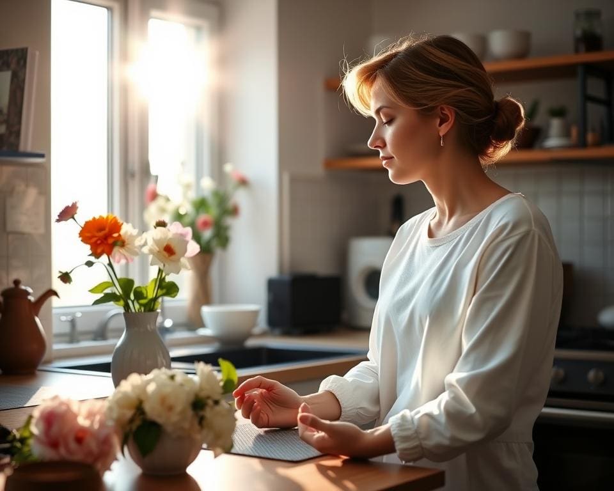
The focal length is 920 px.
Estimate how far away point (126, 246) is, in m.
1.837
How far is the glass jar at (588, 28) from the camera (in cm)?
326.6
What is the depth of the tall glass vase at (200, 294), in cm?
349.0
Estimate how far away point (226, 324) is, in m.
3.152
